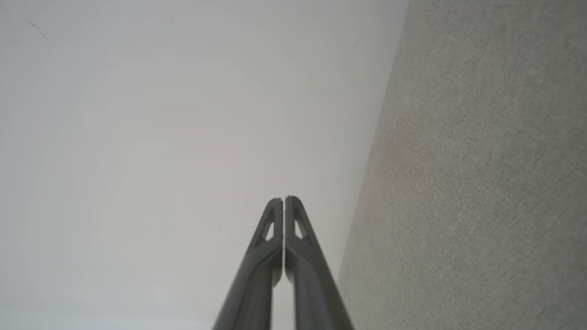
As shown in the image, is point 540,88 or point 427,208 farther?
point 427,208

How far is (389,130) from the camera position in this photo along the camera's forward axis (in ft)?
1.109

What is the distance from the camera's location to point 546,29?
0.138m

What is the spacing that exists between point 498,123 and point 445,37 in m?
0.104

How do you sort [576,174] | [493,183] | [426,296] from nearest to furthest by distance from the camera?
1. [576,174]
2. [493,183]
3. [426,296]

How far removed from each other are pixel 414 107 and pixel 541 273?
178 mm

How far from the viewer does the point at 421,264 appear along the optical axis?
0.246m

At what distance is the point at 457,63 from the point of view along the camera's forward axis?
8.26 inches

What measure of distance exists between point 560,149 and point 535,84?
0.126ft

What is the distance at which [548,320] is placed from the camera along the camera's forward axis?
0.136 metres

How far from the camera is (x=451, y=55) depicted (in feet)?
0.714

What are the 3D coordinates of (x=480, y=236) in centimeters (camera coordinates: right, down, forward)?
(12.5, 4.8, 18.1)

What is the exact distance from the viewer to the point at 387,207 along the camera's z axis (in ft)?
1.075

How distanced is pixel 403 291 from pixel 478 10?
257 mm

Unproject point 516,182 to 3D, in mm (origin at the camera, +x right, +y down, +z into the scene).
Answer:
(128, 10, 155)

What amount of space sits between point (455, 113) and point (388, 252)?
0.179m

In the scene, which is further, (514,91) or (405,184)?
(405,184)

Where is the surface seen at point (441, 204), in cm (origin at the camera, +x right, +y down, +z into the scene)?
(12.1, 3.3, 22.2)

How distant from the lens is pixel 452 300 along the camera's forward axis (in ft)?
0.673

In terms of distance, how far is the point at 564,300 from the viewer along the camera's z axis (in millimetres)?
128

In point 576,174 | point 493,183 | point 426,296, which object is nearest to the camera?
point 576,174

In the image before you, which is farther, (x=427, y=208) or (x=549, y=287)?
(x=427, y=208)

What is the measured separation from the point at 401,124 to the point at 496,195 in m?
0.148
